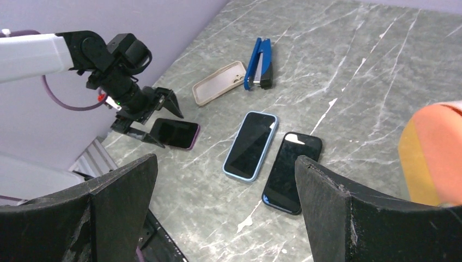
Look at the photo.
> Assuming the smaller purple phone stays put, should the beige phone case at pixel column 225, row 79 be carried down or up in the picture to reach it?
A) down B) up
A
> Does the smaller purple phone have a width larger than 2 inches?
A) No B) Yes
B
